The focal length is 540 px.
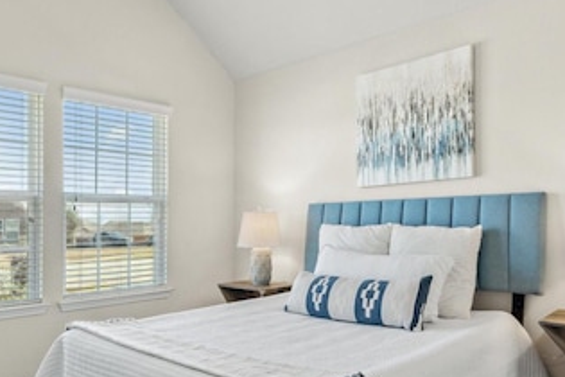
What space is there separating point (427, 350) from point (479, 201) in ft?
4.59

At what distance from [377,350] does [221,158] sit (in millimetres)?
2809

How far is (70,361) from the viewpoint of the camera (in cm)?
225

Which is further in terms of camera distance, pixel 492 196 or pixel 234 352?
pixel 492 196

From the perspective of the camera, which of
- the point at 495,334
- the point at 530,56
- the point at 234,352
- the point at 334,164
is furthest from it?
the point at 334,164

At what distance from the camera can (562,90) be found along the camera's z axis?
3195mm

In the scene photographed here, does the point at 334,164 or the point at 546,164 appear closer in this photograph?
the point at 546,164

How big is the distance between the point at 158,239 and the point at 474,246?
2293mm

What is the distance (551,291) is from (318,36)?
2306 mm

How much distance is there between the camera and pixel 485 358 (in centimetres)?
259

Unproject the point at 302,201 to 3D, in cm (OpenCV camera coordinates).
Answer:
(14, 12, 433)

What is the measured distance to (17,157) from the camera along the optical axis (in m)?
3.34

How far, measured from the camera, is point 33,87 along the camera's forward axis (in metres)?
3.41

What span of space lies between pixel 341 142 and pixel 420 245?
3.73ft

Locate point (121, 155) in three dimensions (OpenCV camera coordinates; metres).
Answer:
(-1.21, -0.24, 3.94)

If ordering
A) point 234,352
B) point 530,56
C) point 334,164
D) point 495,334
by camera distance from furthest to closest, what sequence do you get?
point 334,164, point 530,56, point 495,334, point 234,352

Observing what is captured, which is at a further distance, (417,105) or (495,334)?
(417,105)

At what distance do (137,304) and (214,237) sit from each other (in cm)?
93

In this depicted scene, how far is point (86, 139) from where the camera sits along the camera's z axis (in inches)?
147

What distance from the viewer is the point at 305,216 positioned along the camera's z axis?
430 cm

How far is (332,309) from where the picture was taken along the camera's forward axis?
114 inches

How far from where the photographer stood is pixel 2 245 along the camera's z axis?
3.25 metres

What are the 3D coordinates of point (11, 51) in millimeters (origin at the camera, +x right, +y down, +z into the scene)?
(-1730, -869, 3346)
